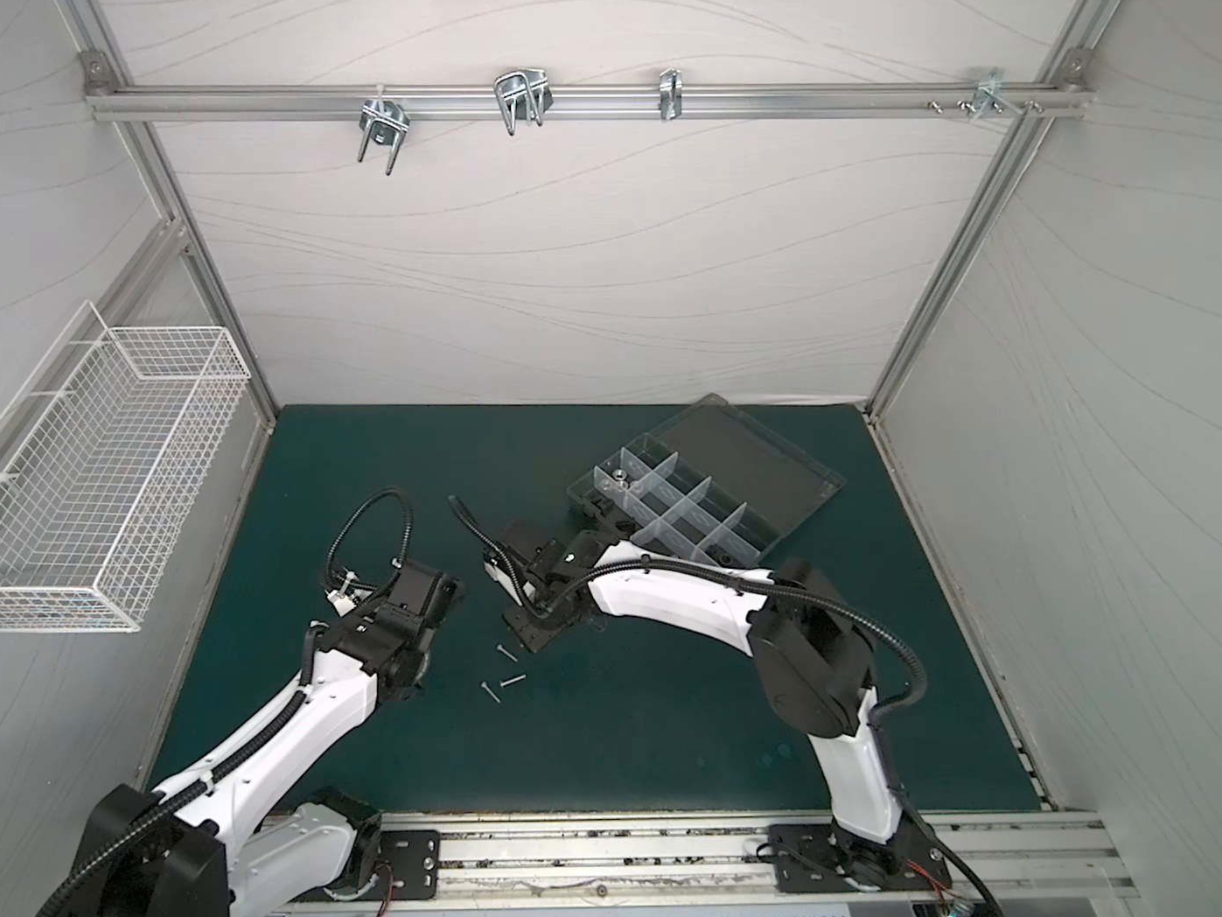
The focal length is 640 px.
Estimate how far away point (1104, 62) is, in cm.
78.1
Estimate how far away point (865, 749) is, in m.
0.57
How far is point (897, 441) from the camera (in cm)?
124.8
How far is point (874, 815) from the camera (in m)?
0.62
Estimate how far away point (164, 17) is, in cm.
78.5
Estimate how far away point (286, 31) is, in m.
0.79
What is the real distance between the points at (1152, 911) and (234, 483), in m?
1.42
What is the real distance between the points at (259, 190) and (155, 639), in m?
0.67
